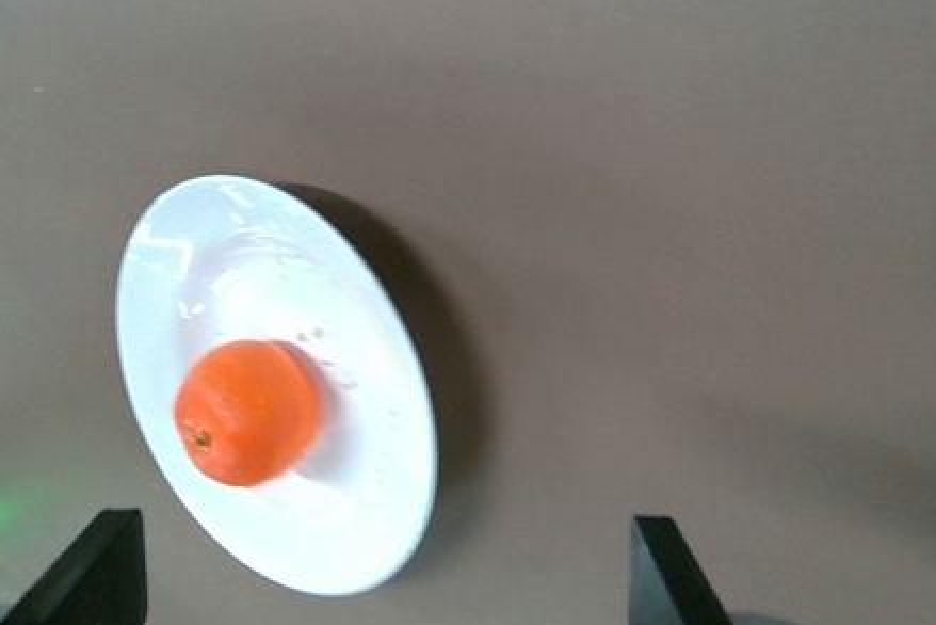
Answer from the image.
**Question:** is the orange seen at (x=246, y=412) less than 0.05 metres across
A: Yes
B: No
**Answer:** B

**Question:** To get the plate seen at (x=233, y=261) to the orange seen at (x=246, y=412), which way does it have to go in the frame: down or up?
A: down
B: up
**Answer:** A

**Question:** Tell me which way the orange seen at (x=246, y=412) should move sideways to be centred in the frame.
A: right
B: left
**Answer:** A

**Question:** Considering only horizontal position, should the plate seen at (x=233, y=261) be moved right or left to be centred in the frame?
A: right
B: left
**Answer:** A

